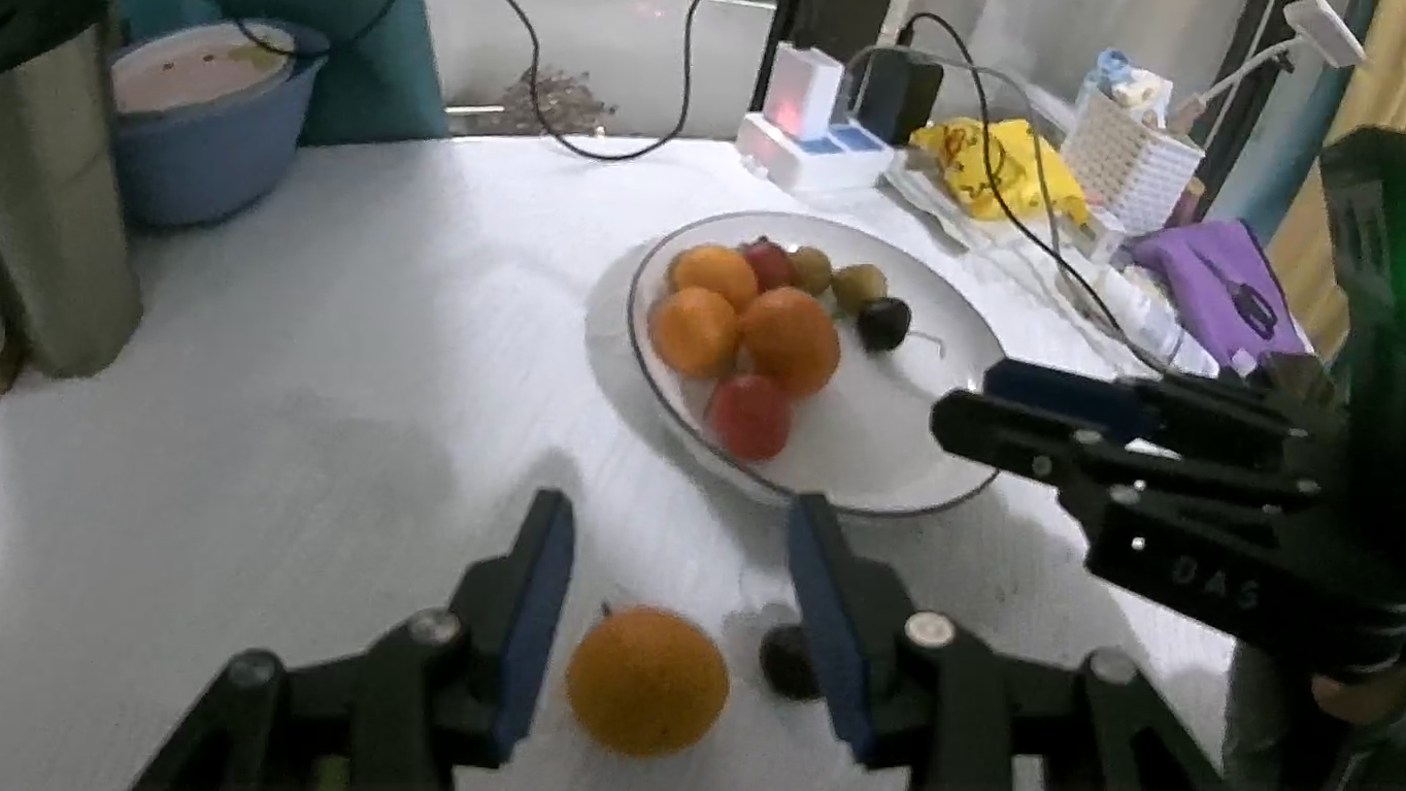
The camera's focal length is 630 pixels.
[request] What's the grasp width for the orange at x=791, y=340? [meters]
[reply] roughly 0.042 m
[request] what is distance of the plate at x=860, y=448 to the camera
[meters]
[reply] roughly 0.249 m
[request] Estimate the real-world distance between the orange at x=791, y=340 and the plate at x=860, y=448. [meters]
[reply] roughly 0.057 m
